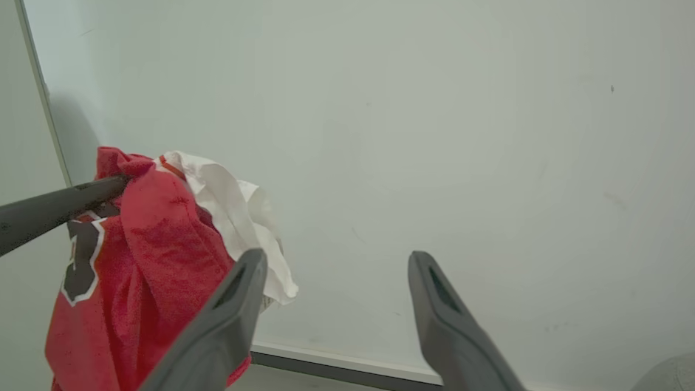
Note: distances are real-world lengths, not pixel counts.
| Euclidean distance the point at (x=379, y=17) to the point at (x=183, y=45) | 40.5 centimetres |
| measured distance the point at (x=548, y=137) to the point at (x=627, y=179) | 12.7 centimetres |
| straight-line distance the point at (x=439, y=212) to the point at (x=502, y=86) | 22.0 centimetres |
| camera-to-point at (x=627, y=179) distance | 52.9 centimetres |
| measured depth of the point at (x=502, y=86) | 56.2 centimetres |
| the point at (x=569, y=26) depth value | 51.5 centimetres |
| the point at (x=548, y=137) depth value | 55.5 centimetres |
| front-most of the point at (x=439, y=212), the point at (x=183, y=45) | the point at (x=439, y=212) |
